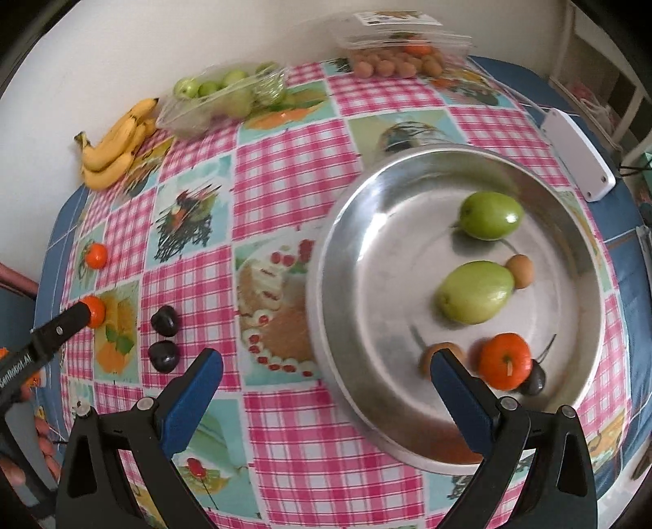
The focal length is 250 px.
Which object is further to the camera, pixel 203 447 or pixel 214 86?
pixel 214 86

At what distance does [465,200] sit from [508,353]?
10.6 centimetres

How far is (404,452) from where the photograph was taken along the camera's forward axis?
106 mm

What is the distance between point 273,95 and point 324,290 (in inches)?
9.70

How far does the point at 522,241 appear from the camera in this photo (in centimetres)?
15.4

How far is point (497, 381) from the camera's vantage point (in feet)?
0.374

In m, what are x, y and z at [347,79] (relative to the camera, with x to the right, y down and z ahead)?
(0.030, -0.267, 0.254)

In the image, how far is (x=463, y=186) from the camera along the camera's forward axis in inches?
6.71

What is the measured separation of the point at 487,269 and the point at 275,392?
6.31 inches

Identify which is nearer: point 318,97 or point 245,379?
point 245,379

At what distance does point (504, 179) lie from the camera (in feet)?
0.502

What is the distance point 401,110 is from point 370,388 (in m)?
0.262

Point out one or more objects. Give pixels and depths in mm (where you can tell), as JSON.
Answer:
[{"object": "white box", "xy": [579, 159]}, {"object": "dark plum", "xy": [534, 381]}, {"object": "steel bowl", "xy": [326, 285], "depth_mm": 148}]

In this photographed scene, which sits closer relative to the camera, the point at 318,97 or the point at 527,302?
the point at 527,302

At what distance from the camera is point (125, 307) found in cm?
21.2

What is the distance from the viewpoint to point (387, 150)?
0.660ft

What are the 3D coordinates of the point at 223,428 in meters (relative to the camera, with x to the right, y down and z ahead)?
(-0.079, 0.116, 0.158)

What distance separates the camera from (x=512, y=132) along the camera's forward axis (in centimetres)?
18.4
